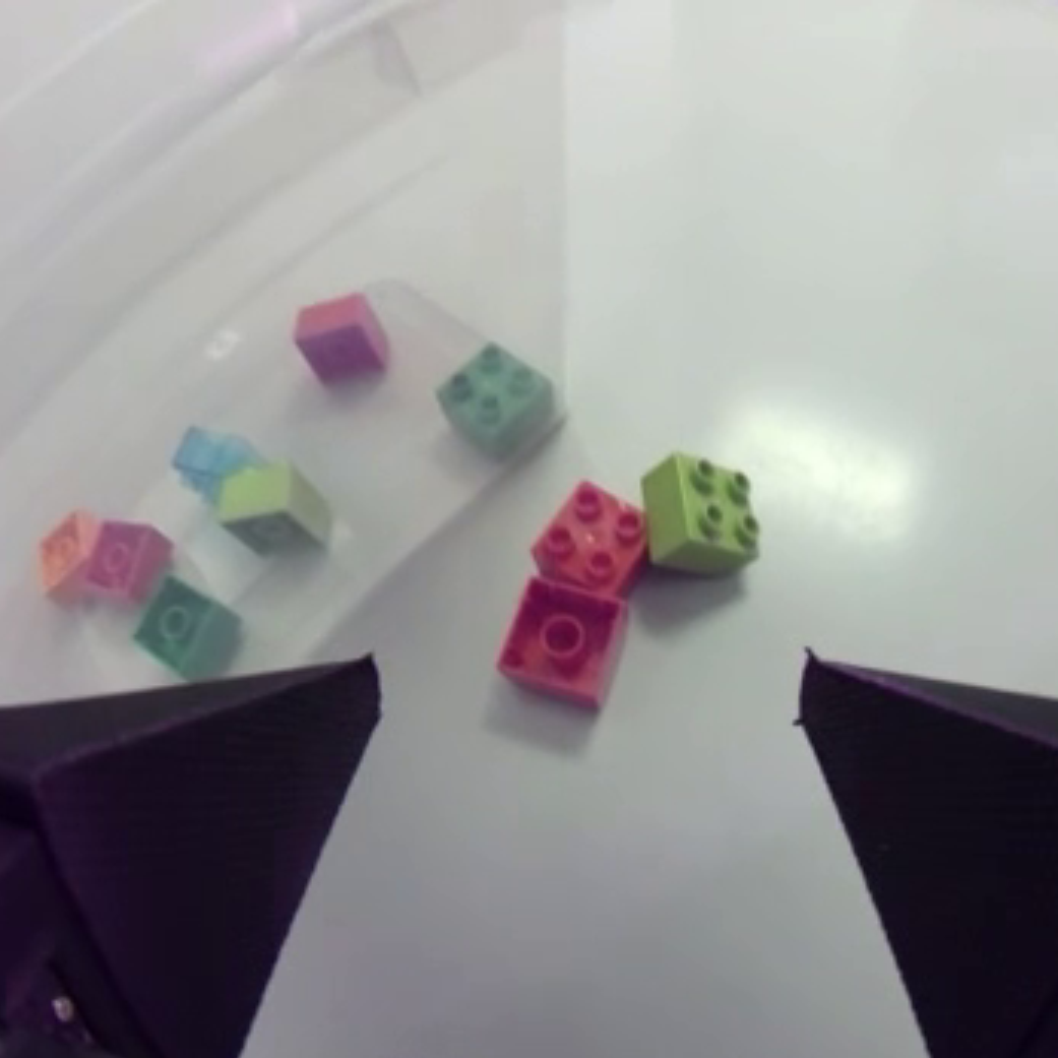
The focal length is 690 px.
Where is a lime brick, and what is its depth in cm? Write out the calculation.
Position in the image: (702, 510)
Edges: (699, 458), (699, 574)
Size in pixels = 574 - 458 = 116 px
True size ≈ 3.7 cm
Distance from the camera = focal length · true size / size in pixels = 690 · 3.7 / 116 = 22.0 cm
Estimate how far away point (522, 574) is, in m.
0.241
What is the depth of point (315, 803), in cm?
8.3
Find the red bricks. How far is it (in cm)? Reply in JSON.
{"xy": [565, 638], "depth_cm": 21.3}
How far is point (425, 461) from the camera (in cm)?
22.6
